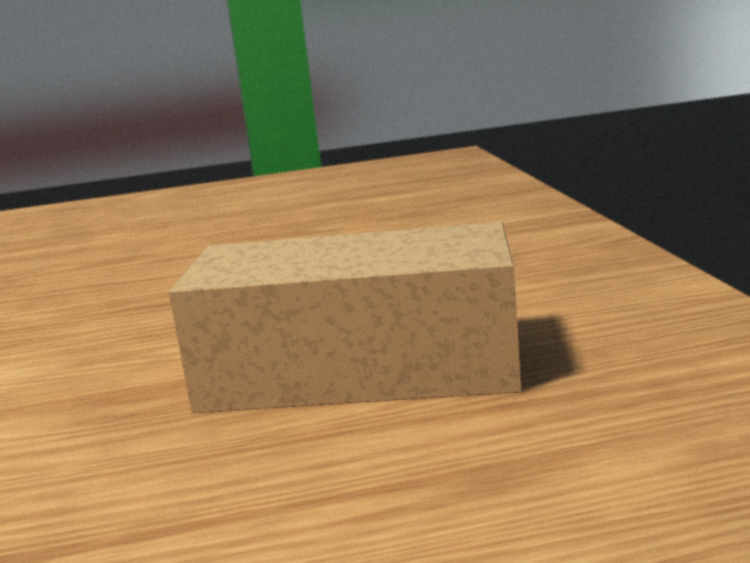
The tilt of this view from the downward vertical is 71 degrees.
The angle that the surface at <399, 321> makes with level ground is 90 degrees.
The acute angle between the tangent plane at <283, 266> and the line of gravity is 90 degrees.
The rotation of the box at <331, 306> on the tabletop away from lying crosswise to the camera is 4 degrees.
